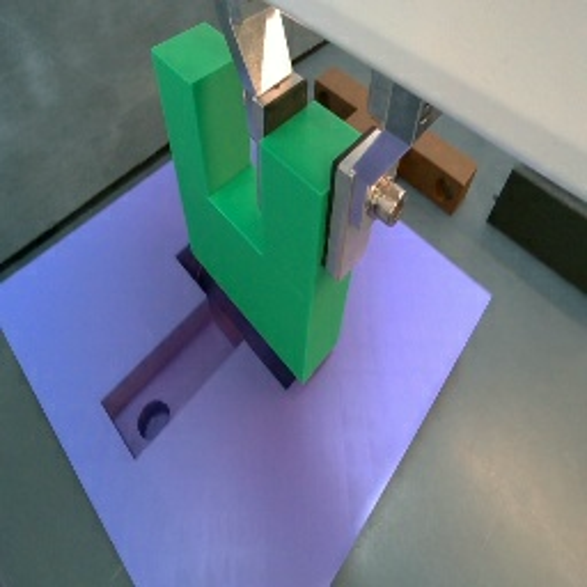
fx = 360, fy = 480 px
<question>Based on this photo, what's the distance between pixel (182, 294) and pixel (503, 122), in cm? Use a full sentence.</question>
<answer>A string stretched from pixel (182, 294) to pixel (503, 122) would measure 19.6 centimeters.</answer>
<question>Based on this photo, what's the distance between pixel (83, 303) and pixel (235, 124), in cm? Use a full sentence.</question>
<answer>A string stretched from pixel (83, 303) to pixel (235, 124) would measure 12.8 centimeters.</answer>
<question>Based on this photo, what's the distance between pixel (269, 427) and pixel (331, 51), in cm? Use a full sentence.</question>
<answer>A string stretched from pixel (269, 427) to pixel (331, 51) would measure 42.1 centimeters.</answer>
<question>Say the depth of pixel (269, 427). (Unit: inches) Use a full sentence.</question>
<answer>Relative to the camera, pixel (269, 427) sits at a depth of 7.5 inches.</answer>
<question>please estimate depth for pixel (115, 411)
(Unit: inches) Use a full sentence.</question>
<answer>Pixel (115, 411) has a depth from the camera of 8.2 inches.</answer>
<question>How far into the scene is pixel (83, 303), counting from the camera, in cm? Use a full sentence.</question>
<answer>Measured from the camera, pixel (83, 303) is 22.1 centimeters away.</answer>
